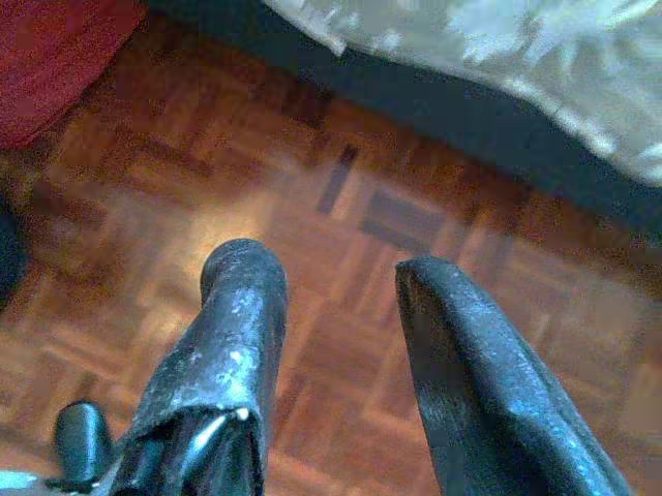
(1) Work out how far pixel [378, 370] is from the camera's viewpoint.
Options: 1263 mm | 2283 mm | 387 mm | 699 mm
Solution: 699 mm
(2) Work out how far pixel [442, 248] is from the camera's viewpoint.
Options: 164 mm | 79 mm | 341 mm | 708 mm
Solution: 708 mm
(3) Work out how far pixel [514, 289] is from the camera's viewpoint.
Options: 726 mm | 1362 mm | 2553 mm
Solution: 726 mm
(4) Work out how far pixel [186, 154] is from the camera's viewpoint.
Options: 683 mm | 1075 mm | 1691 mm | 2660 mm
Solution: 683 mm
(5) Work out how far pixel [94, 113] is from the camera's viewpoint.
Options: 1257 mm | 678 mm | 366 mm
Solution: 678 mm
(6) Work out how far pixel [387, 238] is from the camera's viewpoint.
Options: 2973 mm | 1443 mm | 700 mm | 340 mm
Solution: 700 mm
